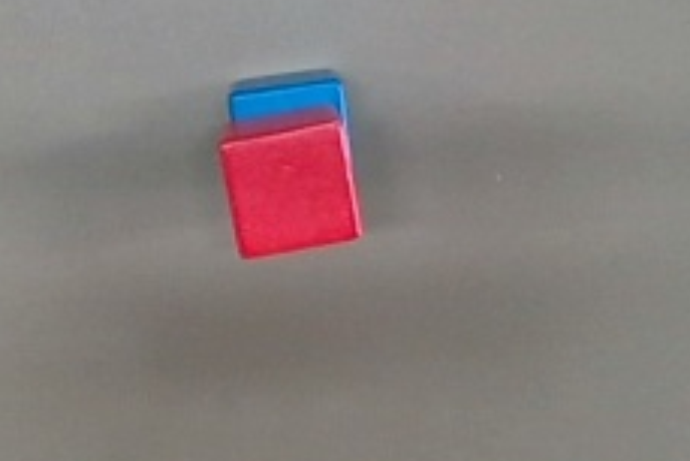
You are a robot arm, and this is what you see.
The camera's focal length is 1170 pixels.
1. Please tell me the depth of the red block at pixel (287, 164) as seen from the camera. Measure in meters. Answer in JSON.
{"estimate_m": 0.458}
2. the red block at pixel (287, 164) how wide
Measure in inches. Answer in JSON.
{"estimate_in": 2.0}
